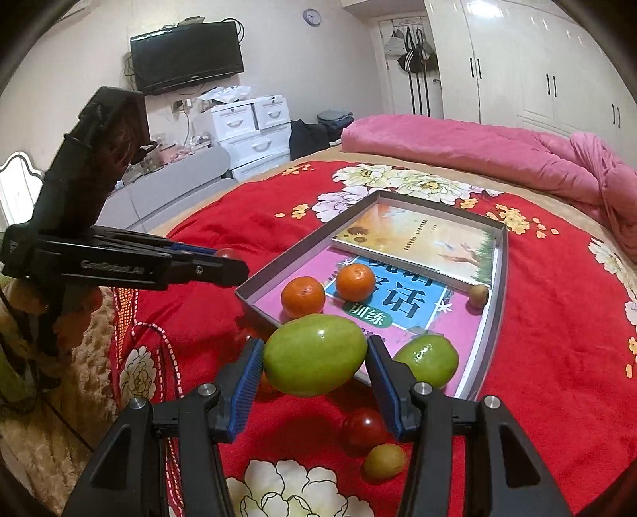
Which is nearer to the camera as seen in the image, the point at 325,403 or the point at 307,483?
the point at 307,483

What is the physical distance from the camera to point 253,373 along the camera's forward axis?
9.4cm

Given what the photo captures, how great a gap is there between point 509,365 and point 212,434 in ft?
0.72

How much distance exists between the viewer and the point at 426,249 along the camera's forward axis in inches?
10.89

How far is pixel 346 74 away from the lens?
2050 millimetres

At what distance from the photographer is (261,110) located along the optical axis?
1256 millimetres

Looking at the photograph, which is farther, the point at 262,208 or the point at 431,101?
the point at 431,101

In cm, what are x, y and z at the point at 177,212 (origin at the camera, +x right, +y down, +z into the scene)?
(-71.8, -34.6, 109.4)

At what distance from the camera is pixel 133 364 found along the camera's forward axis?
220 mm

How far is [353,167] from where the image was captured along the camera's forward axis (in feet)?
1.80

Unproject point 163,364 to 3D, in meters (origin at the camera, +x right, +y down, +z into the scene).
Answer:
(-0.162, 0.092, 0.212)

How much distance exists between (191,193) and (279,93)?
4.187ft

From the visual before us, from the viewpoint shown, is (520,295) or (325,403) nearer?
(325,403)

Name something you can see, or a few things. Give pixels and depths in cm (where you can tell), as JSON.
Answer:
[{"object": "bed", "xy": [557, 358]}, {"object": "green mango", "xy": [314, 354], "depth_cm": 9.8}]

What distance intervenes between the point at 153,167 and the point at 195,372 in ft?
4.66

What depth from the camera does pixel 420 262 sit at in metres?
0.26

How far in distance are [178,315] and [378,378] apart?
0.864 ft

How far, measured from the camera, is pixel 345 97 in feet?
7.20
